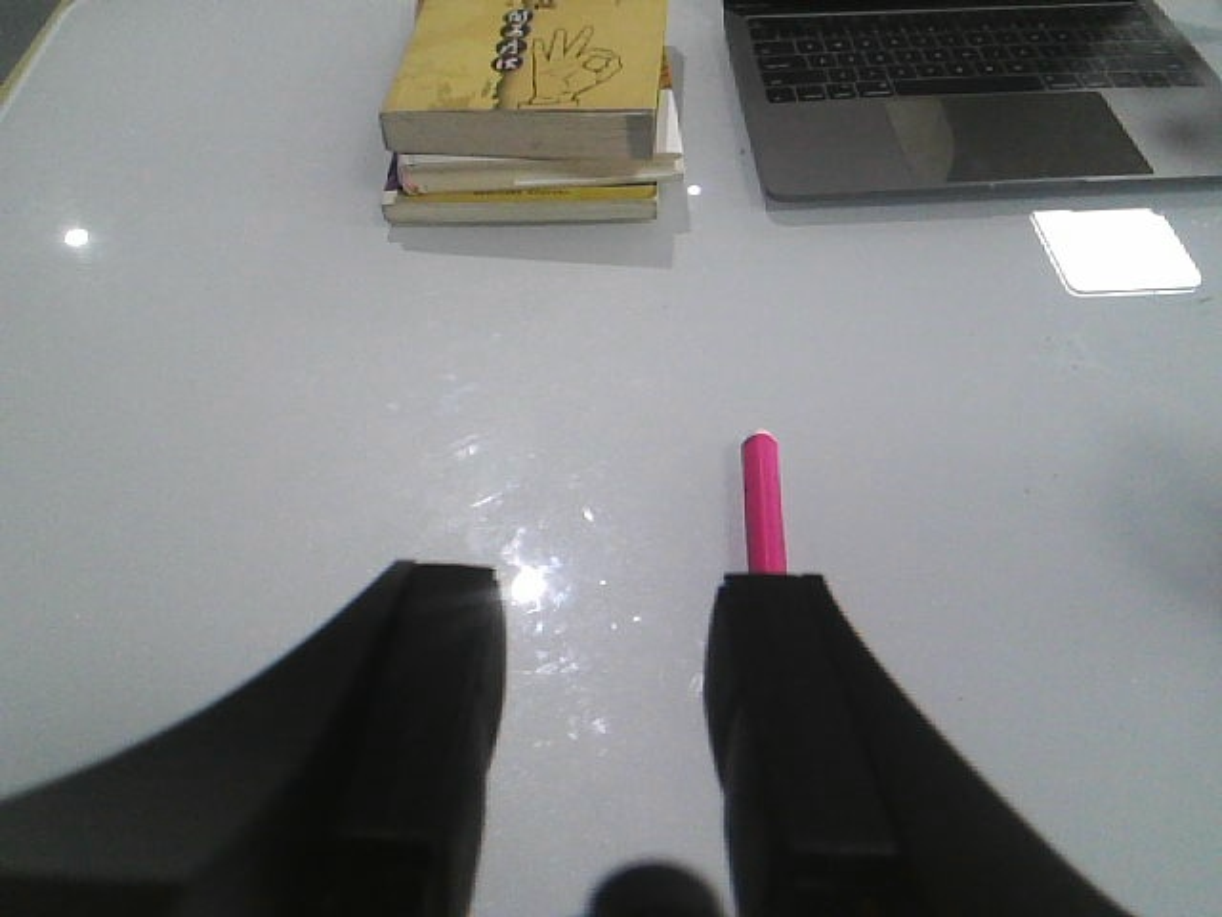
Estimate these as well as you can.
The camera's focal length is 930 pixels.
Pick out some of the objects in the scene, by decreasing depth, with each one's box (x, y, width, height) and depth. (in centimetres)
1. laptop: [724, 0, 498, 201], 58.7 cm
2. yellow book: [382, 178, 277, 47], 51.6 cm
3. yellow book: [380, 0, 286, 159], 50.1 cm
4. pink marker: [741, 432, 46, 141], 37.4 cm

